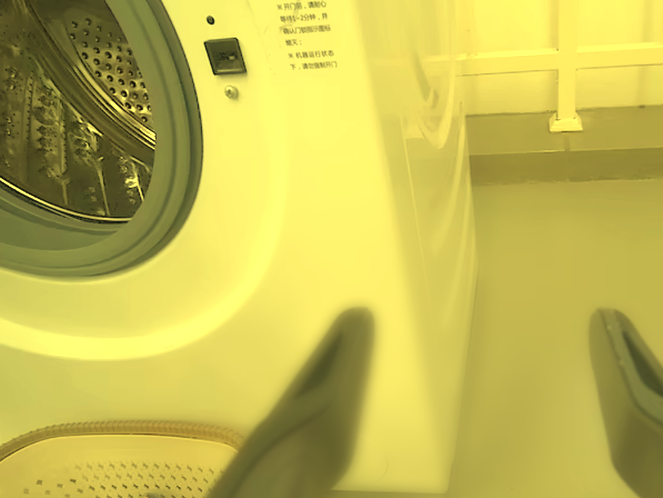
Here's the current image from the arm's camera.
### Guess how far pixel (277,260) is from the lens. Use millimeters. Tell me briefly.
From the viewpoint of this photo, pixel (277,260) is 408 mm away.

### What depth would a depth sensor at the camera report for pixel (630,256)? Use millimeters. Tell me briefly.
Looking through the camera, pixel (630,256) is about 794 mm away.

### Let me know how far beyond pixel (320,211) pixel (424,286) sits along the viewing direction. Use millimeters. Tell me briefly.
Depth-wise, pixel (424,286) exceeds pixel (320,211) by 59 mm.

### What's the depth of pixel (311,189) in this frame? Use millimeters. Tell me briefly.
In this image, the depth of pixel (311,189) is roughly 366 mm.

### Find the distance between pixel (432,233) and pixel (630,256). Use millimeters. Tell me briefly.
The distance separating pixel (432,233) and pixel (630,256) is roughly 508 mm.

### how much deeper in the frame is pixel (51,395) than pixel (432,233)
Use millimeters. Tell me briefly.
Relative to pixel (432,233), pixel (51,395) is further back by 118 mm.

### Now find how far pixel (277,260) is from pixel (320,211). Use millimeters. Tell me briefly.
Straight-line distance, pixel (320,211) to pixel (277,260): 56 mm.

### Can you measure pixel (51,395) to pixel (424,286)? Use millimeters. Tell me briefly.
The straight-line distance between pixel (51,395) and pixel (424,286) is 369 mm.

